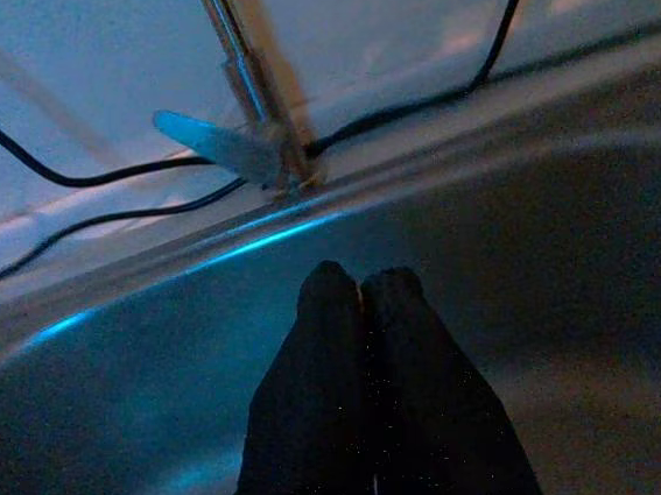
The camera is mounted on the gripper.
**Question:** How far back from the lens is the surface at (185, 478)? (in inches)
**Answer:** 13.3

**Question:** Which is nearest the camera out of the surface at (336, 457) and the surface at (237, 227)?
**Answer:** surface at (336, 457)

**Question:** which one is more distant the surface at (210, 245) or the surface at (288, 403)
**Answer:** surface at (210, 245)

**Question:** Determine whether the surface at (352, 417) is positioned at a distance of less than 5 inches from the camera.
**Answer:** yes

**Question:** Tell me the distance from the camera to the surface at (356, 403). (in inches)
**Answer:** 2.4

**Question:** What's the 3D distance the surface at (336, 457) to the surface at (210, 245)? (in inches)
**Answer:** 9.9

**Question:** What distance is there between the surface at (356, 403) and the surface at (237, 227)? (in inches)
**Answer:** 9.6

